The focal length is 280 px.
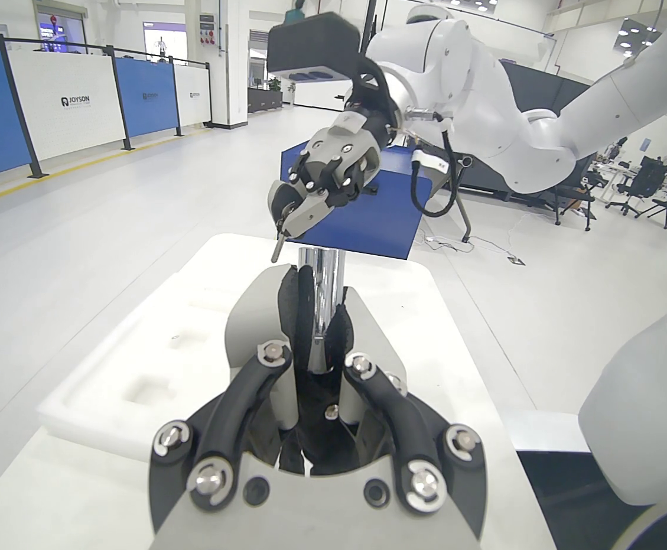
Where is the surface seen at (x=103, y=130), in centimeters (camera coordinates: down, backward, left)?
(-178.0, -327.4, 281.0)

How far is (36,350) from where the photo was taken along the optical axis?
39.65 inches

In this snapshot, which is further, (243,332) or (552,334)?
(552,334)

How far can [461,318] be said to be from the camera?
5.675ft

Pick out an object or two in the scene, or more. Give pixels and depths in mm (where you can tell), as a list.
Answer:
- key (277, 247)
- lock (324, 298): 111 mm

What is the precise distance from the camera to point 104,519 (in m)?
0.221

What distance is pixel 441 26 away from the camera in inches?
11.02

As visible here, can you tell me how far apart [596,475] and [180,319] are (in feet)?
3.192

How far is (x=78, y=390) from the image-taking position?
0.294 m

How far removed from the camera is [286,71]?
210 mm

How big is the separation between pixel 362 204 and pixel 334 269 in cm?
71.0

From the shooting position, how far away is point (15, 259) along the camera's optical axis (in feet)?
4.730

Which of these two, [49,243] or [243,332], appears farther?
[49,243]

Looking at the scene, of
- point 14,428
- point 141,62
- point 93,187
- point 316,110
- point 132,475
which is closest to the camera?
point 132,475

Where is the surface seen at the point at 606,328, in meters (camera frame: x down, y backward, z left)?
(0.362, -1.898, -1.868)

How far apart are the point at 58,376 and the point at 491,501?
1381mm

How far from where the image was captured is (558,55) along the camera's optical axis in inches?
225.72

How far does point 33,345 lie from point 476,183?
15.808 ft
